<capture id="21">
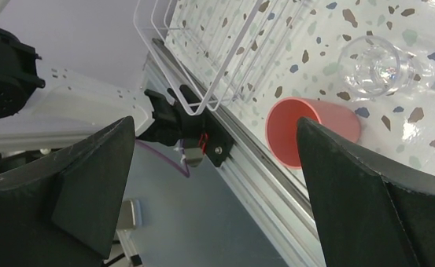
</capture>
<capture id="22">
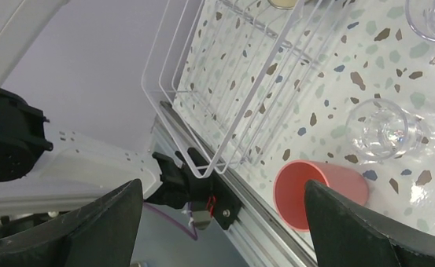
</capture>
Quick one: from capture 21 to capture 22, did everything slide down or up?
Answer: down
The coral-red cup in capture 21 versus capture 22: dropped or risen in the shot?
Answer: risen
